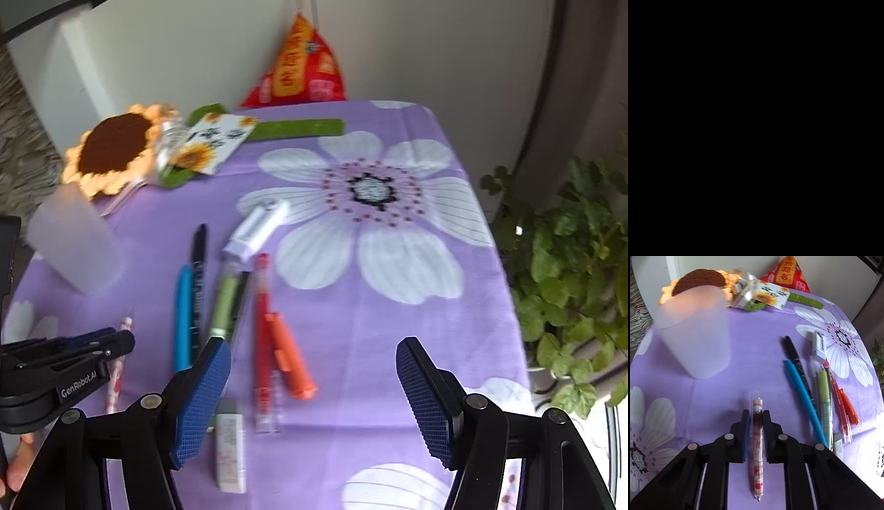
Question: what's the gap in depth from the surface at (446,233) to the surface at (528,102)
Spell it out.
Answer: Two hundred eighty-six millimetres

Question: From where the camera stands, is the surface at (545,150) or the crocheted sunflower at (117,150) closer?
Answer: The crocheted sunflower at (117,150)

Question: Estimate how far from the lens the surface at (292,203) is. Spell it out.
Answer: Two hundred ninety millimetres

